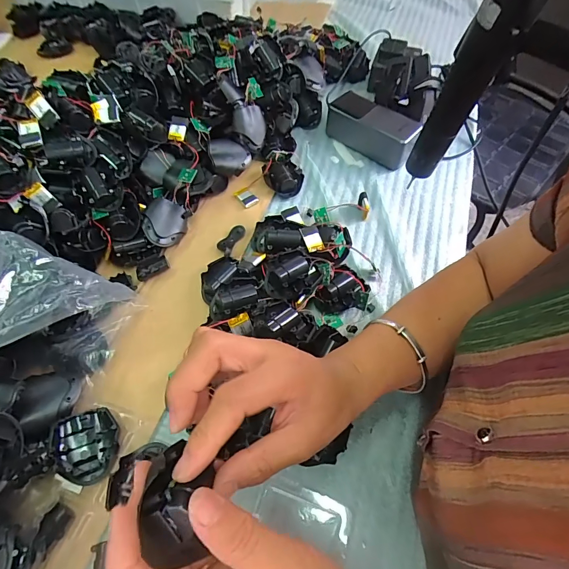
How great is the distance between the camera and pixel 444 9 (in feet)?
2.45

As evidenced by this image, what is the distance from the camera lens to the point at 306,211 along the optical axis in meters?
0.49

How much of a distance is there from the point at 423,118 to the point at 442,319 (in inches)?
13.13

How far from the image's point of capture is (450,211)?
19.21 inches

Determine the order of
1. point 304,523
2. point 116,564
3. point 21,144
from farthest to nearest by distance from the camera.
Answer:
point 21,144 > point 304,523 > point 116,564

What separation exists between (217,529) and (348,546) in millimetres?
182

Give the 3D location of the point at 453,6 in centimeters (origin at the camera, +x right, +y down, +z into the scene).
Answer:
(34.4, -56.4, 75.2)

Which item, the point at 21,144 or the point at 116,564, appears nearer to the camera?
the point at 116,564

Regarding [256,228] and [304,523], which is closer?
[304,523]

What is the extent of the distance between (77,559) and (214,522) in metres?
0.21

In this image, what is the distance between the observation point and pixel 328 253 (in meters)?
0.42

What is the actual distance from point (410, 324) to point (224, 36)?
514 millimetres

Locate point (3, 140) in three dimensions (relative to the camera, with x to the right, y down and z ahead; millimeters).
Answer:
(-297, -152, 392)

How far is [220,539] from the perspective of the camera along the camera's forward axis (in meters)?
0.17

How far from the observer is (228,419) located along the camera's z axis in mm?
193

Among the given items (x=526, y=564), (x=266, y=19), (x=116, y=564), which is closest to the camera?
(x=116, y=564)

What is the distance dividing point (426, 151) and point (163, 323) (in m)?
0.34

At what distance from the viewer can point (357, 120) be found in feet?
1.69

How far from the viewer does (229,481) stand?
202 millimetres

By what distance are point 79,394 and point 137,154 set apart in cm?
29.6

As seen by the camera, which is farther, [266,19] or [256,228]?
[266,19]

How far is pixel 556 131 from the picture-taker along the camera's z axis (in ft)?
3.26

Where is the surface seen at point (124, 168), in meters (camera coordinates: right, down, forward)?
(-0.195, -0.141, 0.450)
